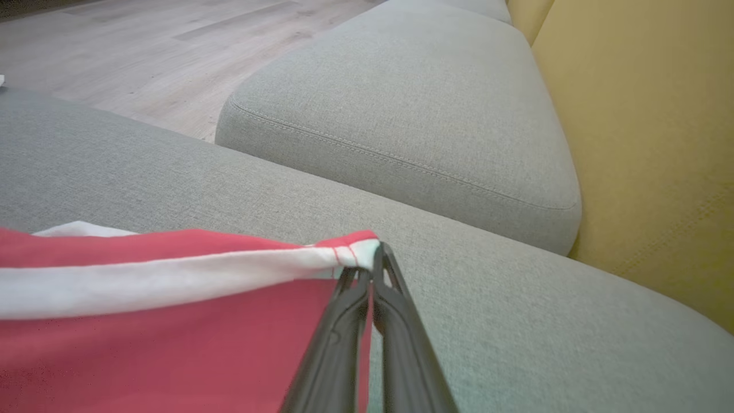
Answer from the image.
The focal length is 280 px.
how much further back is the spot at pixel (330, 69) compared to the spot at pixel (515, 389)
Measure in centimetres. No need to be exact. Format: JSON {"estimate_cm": 33}
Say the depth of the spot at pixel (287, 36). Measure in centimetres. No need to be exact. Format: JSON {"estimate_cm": 168}
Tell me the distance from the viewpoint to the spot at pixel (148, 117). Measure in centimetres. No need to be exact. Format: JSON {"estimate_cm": 95}
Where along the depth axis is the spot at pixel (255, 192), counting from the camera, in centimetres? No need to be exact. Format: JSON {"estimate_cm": 23}
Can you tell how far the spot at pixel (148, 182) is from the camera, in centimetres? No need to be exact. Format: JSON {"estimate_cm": 22}
